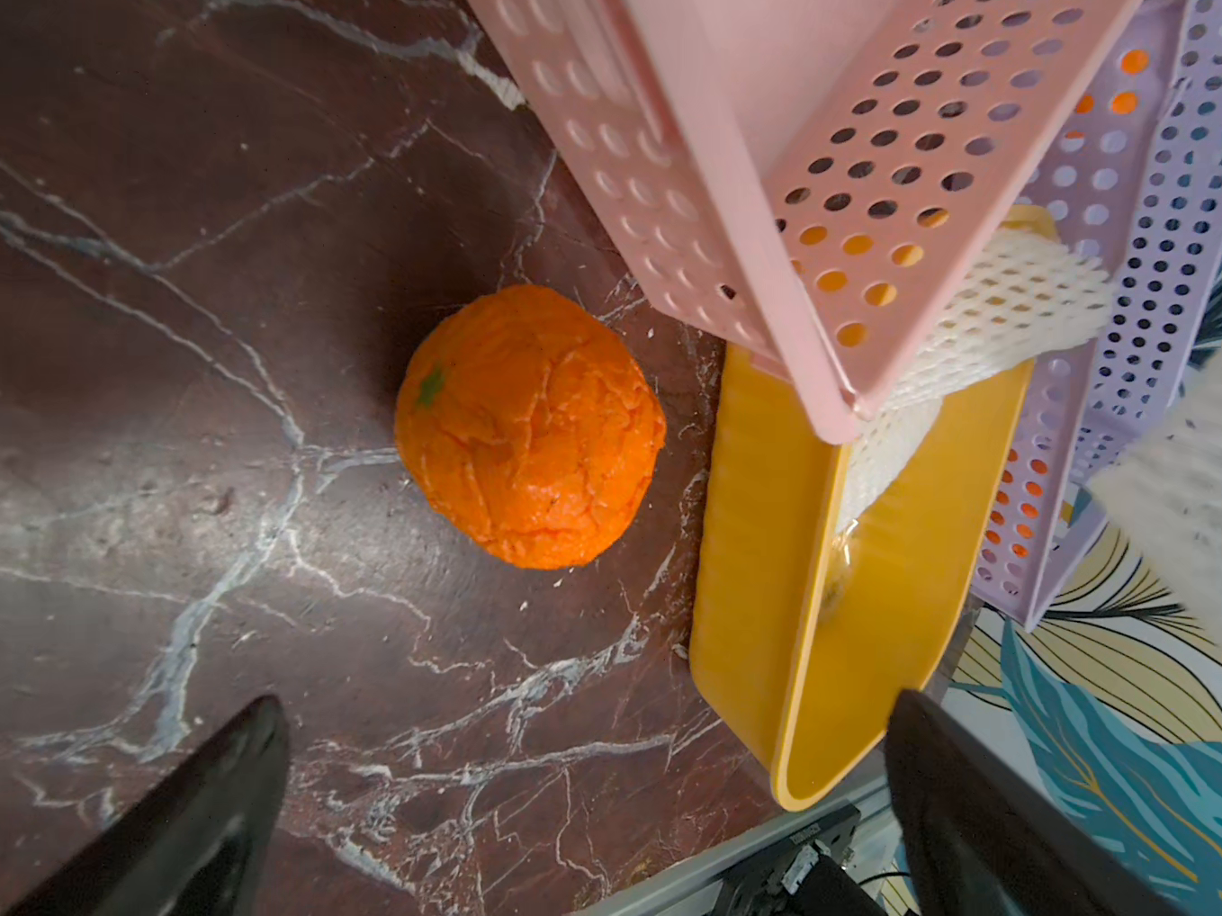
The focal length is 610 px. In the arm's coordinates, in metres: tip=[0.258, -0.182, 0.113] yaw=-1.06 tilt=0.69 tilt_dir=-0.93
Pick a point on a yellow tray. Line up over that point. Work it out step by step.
Yellow tray: at (800, 671)
Where the gripper would land: (358, 463)
Gap right in the picture ~ 0.120 m
Gap up in the picture ~ -0.094 m
Picture right, in the arm's axes = (cos(yaw), sin(yaw)) = (cos(-1.06), sin(-1.06)) = (0.489, -0.872)
Picture up, in the arm's axes = (-sin(yaw), cos(yaw)) = (0.872, 0.489)
Move = gap right * picture right + gap up * picture up = 0.120 * (0.489, -0.872) + (-0.094) * (0.872, 0.489) = (-0.023, -0.151) m
New position = tip + move = (0.258, -0.182) + (-0.023, -0.151) = (0.235, -0.333) m
Distance to move = sqrt((-0.023)**2 + (-0.151)**2) = 0.153 m
Lined up before the move (within 0.02 m)? 0.153 >= 0.02, so no
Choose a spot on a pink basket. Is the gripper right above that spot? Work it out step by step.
Pink basket: at (800, 41)
Where the gripper would land: (358, 463)
Gap right in the picture ~ 0.173 m
Gap up in the picture ~ 0.105 m
Picture right, in the arm's axes = (cos(yaw), sin(yaw)) = (cos(-1.06), sin(-1.06)) = (0.489, -0.872)
Picture up, in the arm's axes = (-sin(yaw), cos(yaw)) = (0.872, 0.489)
Move = gap right * picture right + gap up * picture up = 0.173 * (0.489, -0.872) + 0.105 * (0.872, 0.489) = (0.176, -0.100) m
New position = tip + move = (0.258, -0.182) + (0.176, -0.100) = (0.434, -0.282) m
Distance to move = sqrt(0.176**2 + (-0.100)**2) = 0.202 m
Lined up (within 0.02 m)? 0.202 >= 0.02, so no
